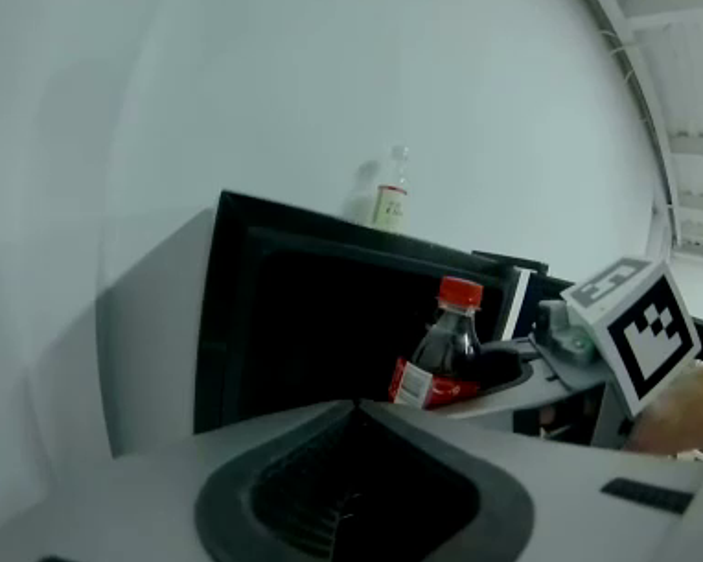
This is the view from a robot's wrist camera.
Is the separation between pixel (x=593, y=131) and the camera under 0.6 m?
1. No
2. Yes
1.
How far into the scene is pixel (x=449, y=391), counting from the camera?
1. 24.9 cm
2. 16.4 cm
2.
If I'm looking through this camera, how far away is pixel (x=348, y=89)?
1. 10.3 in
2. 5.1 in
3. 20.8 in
3.
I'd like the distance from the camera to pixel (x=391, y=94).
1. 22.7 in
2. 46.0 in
1.
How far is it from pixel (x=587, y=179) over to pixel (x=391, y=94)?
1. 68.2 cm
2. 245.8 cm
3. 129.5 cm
3.
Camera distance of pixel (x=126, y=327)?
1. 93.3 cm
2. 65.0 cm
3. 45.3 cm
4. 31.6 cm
3.
